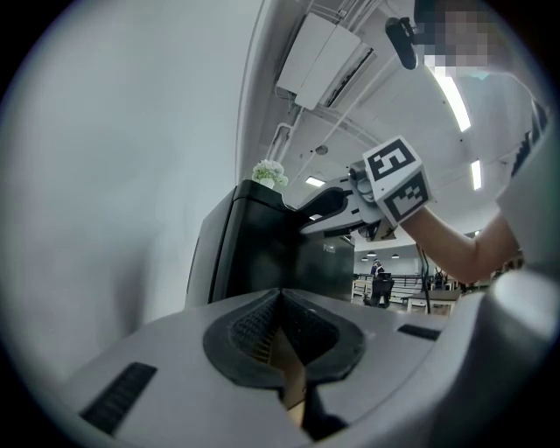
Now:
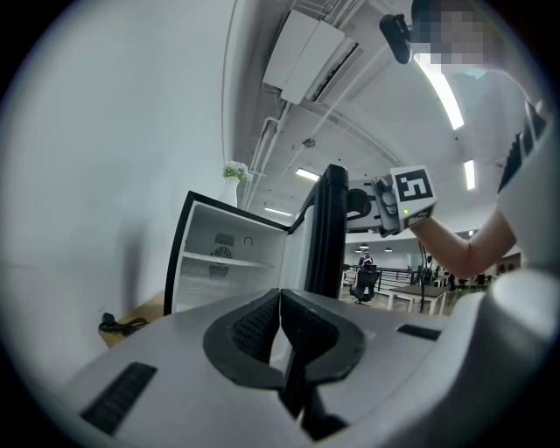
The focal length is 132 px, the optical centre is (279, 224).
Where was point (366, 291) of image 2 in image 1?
[381, 301]
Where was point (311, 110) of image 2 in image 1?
[321, 117]
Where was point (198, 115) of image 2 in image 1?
[219, 108]
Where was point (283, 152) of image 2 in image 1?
[291, 161]
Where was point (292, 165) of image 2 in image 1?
[302, 174]
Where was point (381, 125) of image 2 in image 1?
[390, 131]
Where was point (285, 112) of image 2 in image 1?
[298, 118]
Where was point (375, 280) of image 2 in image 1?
[390, 288]
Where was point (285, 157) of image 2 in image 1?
[294, 165]
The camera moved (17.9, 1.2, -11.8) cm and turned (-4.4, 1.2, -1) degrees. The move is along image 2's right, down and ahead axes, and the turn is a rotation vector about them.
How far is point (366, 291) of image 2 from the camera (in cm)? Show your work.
Same point in image 1: (381, 301)
Lens distortion: too large to triangulate
Estimated depth ≈ 251.4 cm
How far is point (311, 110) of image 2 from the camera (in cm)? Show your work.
Same point in image 1: (321, 117)
Lens distortion: too large to triangulate
Estimated depth ≈ 181.8 cm
